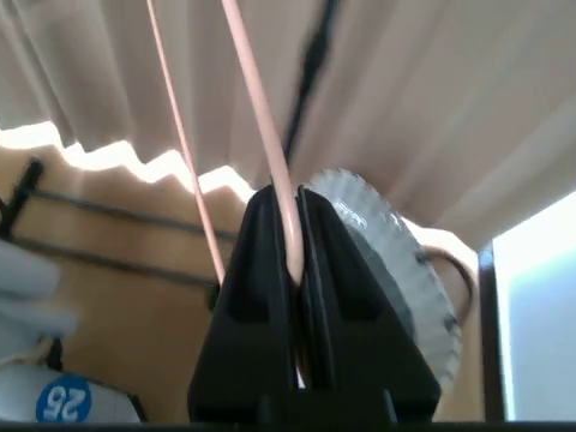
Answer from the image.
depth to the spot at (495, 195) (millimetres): 1145
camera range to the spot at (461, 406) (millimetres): 1108
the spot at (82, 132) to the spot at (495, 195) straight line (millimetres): 1229
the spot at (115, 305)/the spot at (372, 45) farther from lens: spot at (115, 305)
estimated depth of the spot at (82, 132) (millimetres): 1119
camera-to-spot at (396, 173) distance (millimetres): 1121
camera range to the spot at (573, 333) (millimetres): 967
